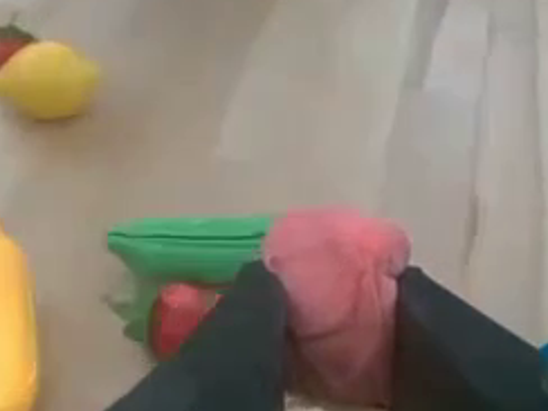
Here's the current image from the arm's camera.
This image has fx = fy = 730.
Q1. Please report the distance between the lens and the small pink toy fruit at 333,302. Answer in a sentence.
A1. It's 9.8 cm away.

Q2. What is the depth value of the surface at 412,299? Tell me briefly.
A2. 9.1 cm.

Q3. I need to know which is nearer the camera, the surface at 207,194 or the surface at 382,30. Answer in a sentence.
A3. The surface at 207,194 is closer to the camera.

